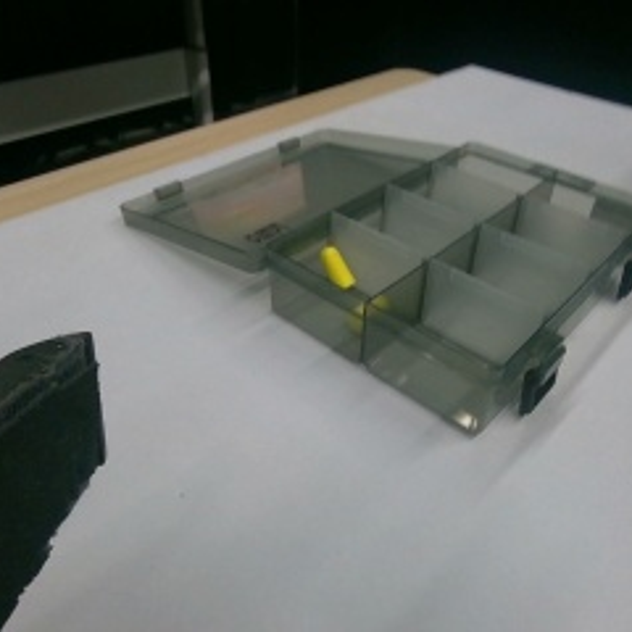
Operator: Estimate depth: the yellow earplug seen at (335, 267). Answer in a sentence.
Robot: The yellow earplug seen at (335, 267) has a depth from the camera of 12.3 inches.
